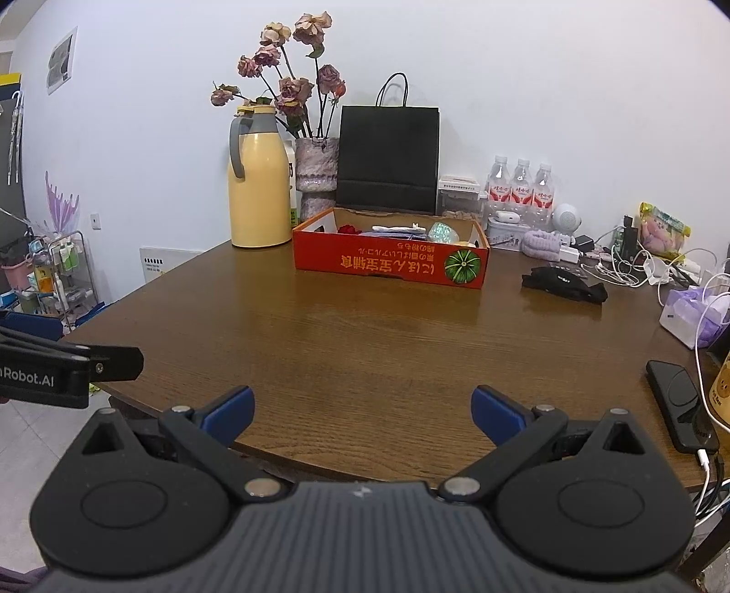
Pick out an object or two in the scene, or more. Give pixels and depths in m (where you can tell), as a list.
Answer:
- brown table (388, 346): 0.386 m
- black pouch (563, 283): 0.511 m
- phone (682, 405)
- red cardboard box (388, 264): 0.551 m
- yellow thermos jug (259, 182): 0.646 m

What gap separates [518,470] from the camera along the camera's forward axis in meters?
0.060

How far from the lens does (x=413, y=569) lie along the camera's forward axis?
0.036 m

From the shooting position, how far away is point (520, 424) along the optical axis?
9.1 cm

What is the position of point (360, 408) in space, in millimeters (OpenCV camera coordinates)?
(-4, 91, 294)

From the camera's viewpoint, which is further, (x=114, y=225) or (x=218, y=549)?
(x=114, y=225)

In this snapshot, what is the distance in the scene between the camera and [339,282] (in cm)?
54.5

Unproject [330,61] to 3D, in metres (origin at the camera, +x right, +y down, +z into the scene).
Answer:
(-0.099, -0.700, 0.786)

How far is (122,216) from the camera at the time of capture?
1.229 metres

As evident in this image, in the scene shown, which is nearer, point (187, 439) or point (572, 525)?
point (572, 525)

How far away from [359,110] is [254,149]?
0.299m

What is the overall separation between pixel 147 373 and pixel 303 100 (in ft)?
2.256

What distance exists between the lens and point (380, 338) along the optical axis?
0.399 m

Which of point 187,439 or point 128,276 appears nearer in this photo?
point 187,439

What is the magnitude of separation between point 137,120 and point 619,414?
159.0 centimetres

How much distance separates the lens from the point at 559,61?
619mm

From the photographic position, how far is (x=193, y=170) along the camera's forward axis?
1.045 m

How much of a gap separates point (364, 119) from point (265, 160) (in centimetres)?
28.6
